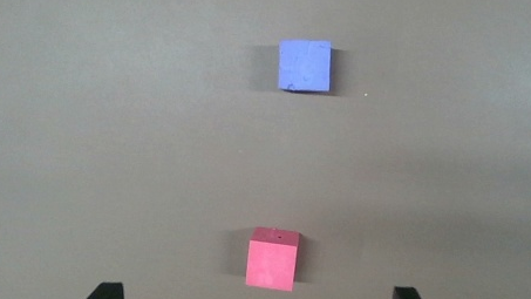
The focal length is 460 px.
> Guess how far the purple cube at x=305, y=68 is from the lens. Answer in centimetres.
Roughly 54.7 centimetres.
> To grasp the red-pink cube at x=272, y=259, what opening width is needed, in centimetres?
Roughly 6.2 centimetres.
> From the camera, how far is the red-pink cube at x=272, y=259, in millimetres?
Roughly 568 millimetres.
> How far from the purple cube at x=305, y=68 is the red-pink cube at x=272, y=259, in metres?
Roughly 0.240 metres.
